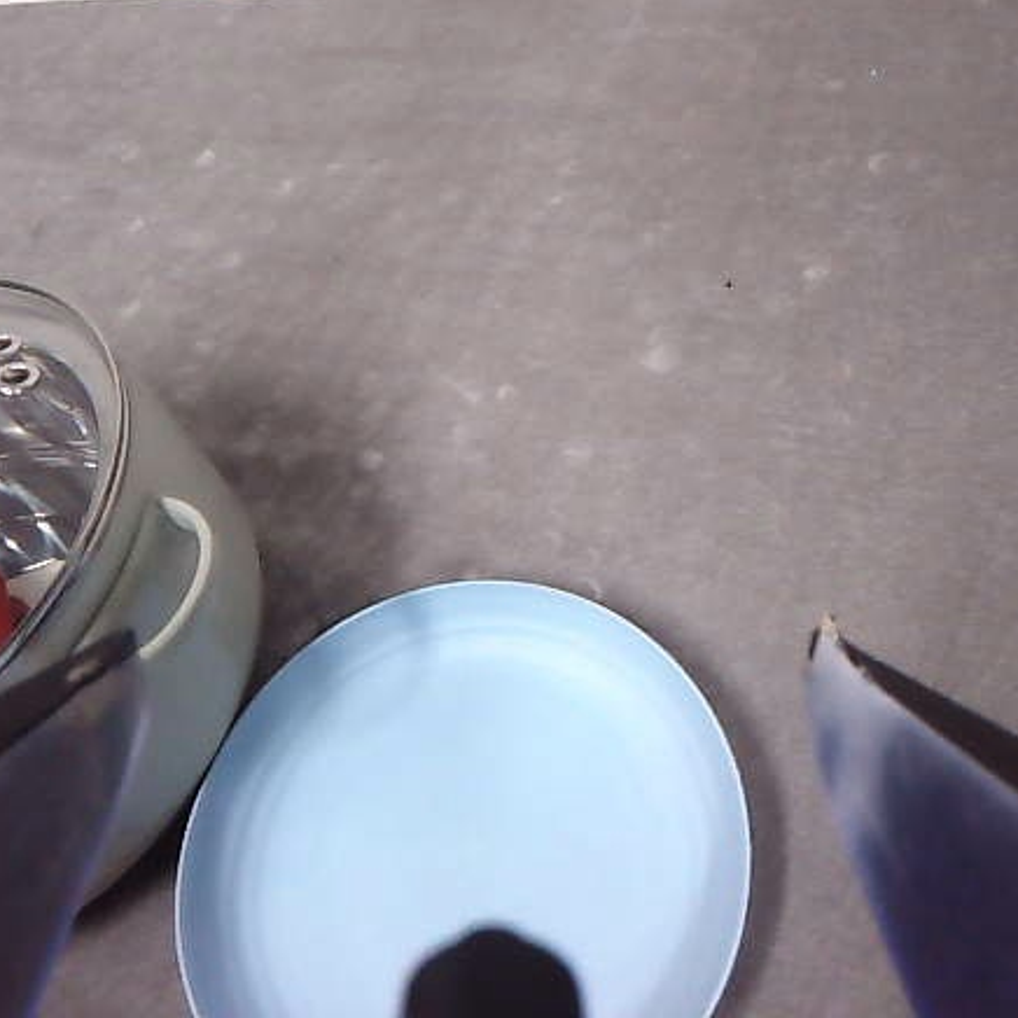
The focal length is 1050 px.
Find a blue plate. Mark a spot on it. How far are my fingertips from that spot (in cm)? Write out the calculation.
Where the fingertips would meet: at (475, 657), depth: about 13.4 cm
Blue plate: at (482, 755), depth: about 39.9 cm
Ahead = object depth - fingertip depth = 39.9 - 13.4 = 26.5 cm
Right of the fingertips: about 0.2 cm
Down from the fingertips: about 8.8 cm
Distance = sqrt(ahead^2 + right^2 + down^2) = sqrt(26.5^2 + 0.2^2 + 8.8^2) = 27.9 cm
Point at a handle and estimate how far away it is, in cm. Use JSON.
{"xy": [180, 510], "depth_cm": 35.4}
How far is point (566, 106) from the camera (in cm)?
63.6
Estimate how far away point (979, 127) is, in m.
0.536
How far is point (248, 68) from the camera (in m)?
0.757
